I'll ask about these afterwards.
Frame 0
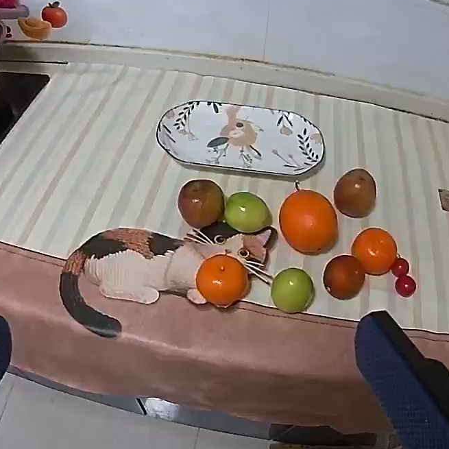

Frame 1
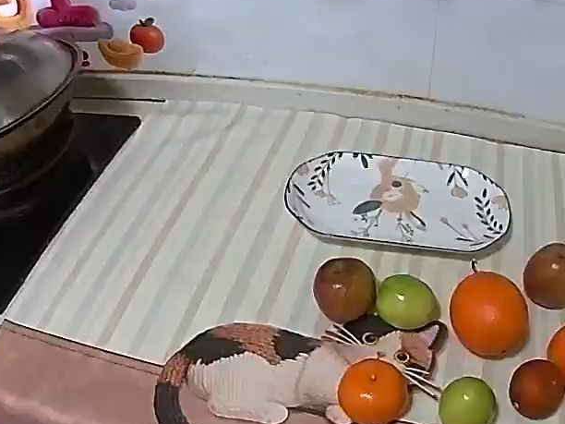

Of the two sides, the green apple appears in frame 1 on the right.
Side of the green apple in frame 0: right.
